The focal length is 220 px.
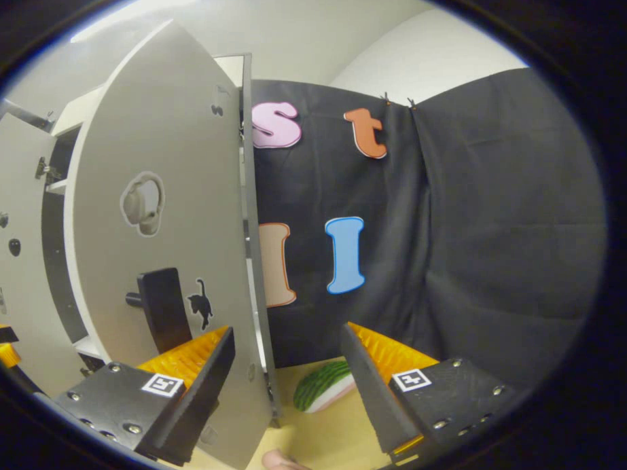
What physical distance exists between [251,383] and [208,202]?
312 mm

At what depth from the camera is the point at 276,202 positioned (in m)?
0.69

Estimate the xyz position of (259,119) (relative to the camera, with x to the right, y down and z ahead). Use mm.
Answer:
(-177, -469, 652)

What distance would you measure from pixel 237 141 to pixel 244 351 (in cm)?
36.7

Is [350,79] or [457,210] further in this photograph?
[350,79]

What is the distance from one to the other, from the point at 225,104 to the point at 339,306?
2.603 ft

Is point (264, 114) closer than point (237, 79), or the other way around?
point (237, 79)

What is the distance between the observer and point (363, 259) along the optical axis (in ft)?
2.66

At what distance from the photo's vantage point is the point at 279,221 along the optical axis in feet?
2.28

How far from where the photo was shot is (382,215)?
840 millimetres

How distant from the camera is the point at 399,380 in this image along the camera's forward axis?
70 mm

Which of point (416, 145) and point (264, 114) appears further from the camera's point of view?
point (416, 145)

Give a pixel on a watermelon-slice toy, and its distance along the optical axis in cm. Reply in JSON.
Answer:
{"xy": [324, 385], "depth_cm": 49.0}

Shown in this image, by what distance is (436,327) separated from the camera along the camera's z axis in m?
0.81

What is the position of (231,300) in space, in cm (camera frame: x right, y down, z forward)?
(-10.3, 9.5, 25.0)

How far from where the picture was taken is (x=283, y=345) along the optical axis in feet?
2.40

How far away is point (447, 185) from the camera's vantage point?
816mm

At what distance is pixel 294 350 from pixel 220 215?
74.3cm

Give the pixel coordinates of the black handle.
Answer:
(162,318)
